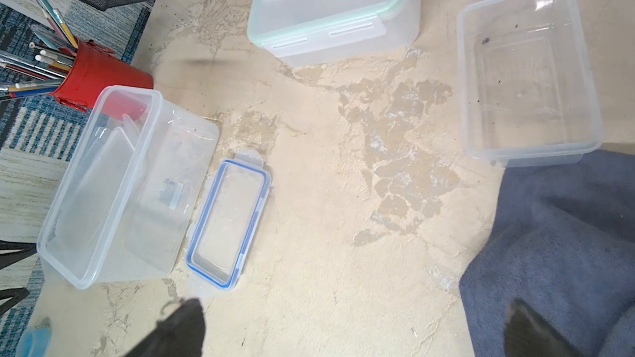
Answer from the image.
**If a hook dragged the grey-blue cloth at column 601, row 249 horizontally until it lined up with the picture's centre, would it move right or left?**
left

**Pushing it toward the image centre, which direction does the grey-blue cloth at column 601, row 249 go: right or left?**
left

